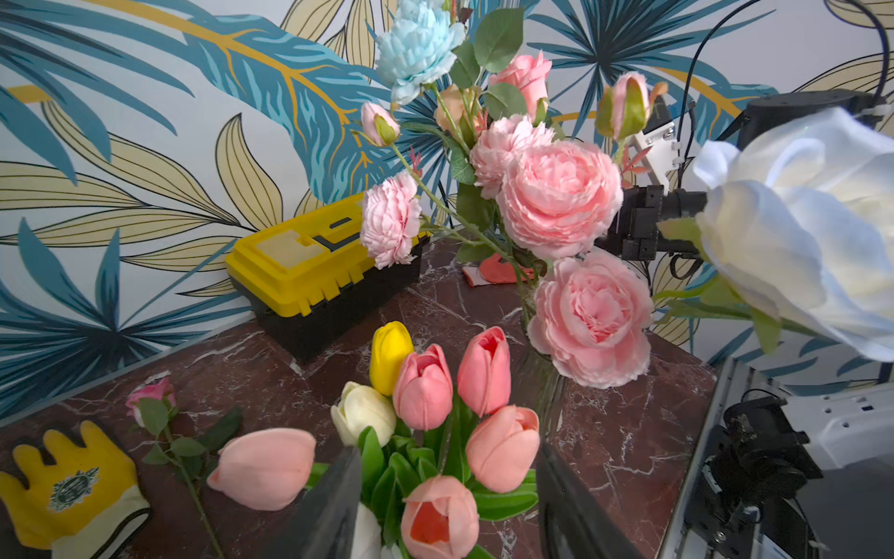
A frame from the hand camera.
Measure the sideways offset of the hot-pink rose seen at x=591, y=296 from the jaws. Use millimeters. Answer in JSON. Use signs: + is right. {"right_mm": 87}
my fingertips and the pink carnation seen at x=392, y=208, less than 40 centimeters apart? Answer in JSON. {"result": true}
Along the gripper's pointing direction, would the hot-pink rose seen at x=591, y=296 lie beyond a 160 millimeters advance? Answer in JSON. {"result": false}
